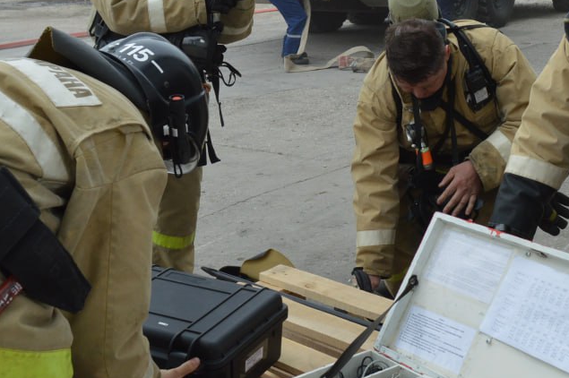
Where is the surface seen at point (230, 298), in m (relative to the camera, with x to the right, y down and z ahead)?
(-0.15, 0.31, 2.41)

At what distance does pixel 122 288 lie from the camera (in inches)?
67.3

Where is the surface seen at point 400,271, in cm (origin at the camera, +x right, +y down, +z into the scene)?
(51, 36, 367)

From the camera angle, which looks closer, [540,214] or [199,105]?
[199,105]

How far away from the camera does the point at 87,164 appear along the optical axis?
5.23 ft

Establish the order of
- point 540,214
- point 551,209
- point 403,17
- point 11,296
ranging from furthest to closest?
point 403,17 → point 551,209 → point 540,214 → point 11,296

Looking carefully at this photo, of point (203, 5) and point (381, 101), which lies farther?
point (203, 5)

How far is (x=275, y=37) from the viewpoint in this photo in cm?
1304

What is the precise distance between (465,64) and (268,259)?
1.24 m

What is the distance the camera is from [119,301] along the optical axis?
1712 mm

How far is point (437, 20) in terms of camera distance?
3.56 m

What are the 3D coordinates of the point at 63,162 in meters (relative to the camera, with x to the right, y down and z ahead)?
(-0.41, -0.05, 1.61)

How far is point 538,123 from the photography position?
2.56 metres

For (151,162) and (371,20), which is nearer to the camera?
(151,162)

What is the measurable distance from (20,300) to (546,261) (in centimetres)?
128

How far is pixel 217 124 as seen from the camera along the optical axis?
7.80m

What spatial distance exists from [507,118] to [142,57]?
1787 millimetres

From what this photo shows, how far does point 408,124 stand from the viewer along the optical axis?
131 inches

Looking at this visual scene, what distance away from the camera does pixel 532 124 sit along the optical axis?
2571 millimetres

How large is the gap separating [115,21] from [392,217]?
62.7 inches

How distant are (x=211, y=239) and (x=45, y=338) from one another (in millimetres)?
3427

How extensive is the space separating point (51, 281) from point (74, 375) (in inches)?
13.1

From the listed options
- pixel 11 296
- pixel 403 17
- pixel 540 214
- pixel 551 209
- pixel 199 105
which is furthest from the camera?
pixel 403 17
